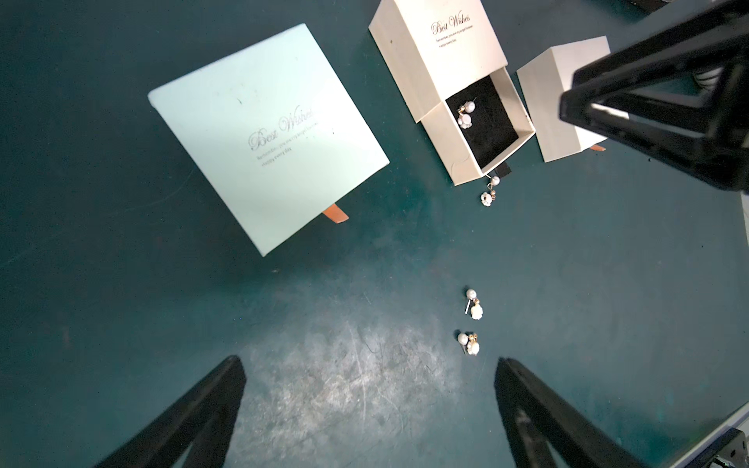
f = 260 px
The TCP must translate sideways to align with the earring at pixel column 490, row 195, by 11 cm to the right.
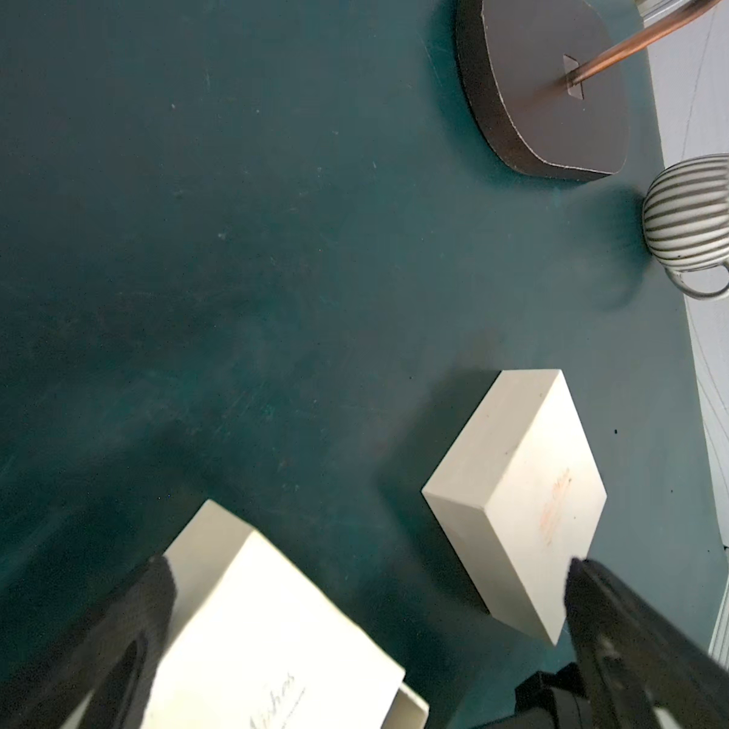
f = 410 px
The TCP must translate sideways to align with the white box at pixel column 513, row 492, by 6 cm to the right.
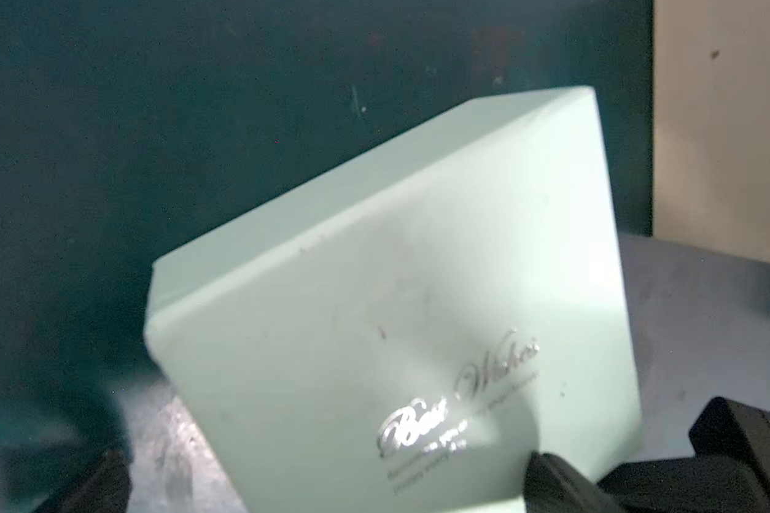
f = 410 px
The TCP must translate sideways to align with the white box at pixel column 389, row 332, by 1 cm to the right.
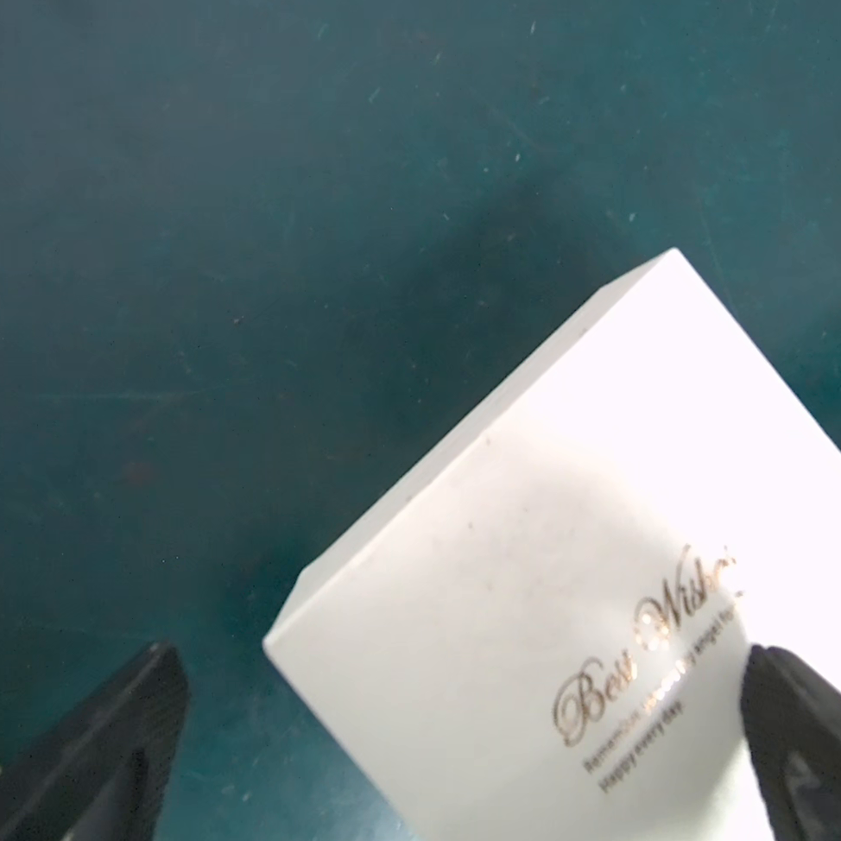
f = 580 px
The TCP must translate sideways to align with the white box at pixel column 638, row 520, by 3 cm to the right.
